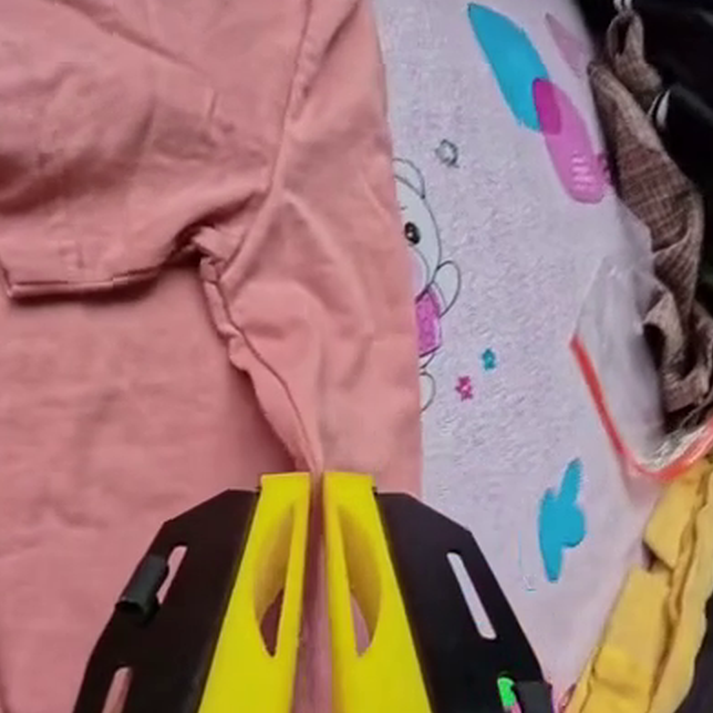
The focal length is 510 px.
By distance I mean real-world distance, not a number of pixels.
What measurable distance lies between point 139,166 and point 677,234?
19.36 inches

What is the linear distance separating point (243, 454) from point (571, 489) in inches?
10.67

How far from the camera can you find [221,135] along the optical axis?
0.593ft

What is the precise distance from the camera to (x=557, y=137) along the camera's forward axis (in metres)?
0.413

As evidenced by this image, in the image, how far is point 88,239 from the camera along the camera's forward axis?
0.150 metres

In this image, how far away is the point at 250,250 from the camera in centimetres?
18.6

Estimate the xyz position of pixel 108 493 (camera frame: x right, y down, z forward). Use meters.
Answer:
(-0.080, 0.041, 0.148)

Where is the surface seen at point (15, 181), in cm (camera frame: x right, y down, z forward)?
(-10.1, -6.0, 13.4)

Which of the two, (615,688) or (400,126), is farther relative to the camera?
(615,688)

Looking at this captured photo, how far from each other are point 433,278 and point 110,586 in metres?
0.210

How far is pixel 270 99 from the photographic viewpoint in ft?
0.664

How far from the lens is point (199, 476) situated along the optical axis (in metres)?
0.169

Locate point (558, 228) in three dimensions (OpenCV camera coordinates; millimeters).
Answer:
(155, -103, 383)

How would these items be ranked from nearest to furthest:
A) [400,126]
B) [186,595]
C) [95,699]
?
[95,699] → [186,595] → [400,126]

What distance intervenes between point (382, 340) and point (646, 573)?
15.65 inches

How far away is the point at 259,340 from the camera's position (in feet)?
0.605

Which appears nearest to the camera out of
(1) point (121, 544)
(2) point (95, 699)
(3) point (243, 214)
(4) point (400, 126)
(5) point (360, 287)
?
(2) point (95, 699)

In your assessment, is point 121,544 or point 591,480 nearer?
point 121,544

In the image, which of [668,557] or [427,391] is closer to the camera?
[427,391]

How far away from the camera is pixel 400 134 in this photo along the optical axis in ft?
0.893

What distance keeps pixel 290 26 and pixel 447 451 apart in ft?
0.721

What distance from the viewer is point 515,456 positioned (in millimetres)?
303

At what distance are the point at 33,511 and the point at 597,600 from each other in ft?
1.401
